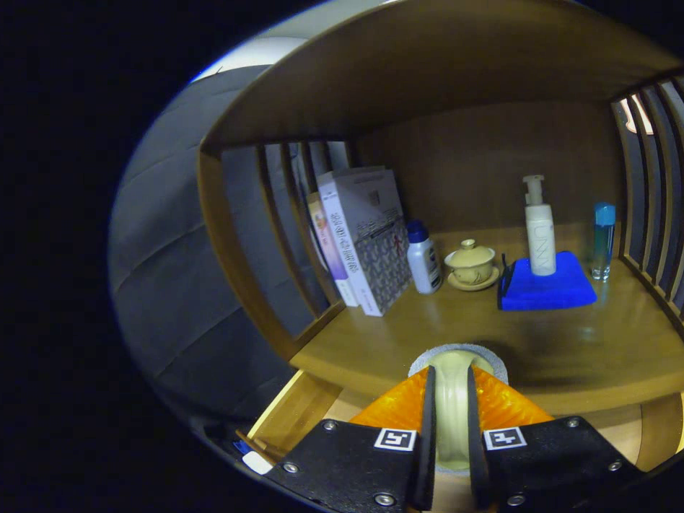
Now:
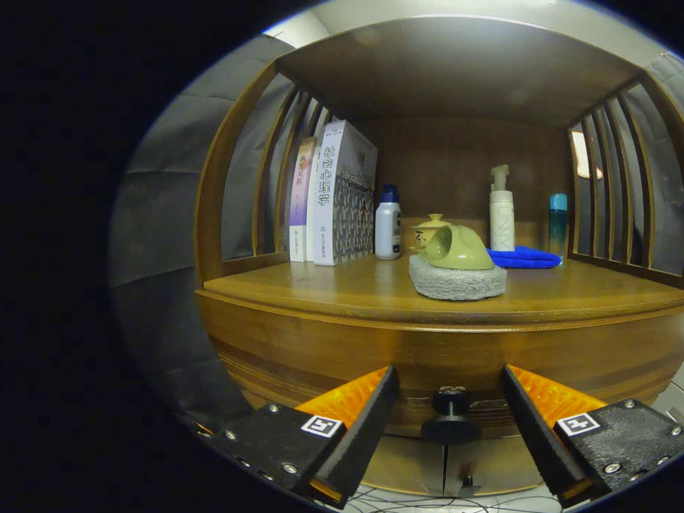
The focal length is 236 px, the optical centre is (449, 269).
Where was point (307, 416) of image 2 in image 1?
on the gripper
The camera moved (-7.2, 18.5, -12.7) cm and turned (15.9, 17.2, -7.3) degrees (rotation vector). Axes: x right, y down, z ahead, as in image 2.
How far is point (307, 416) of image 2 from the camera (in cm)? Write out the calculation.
Match in image 1: it moves with the camera, so can't triangulate
Depth ≈ 6.6 cm
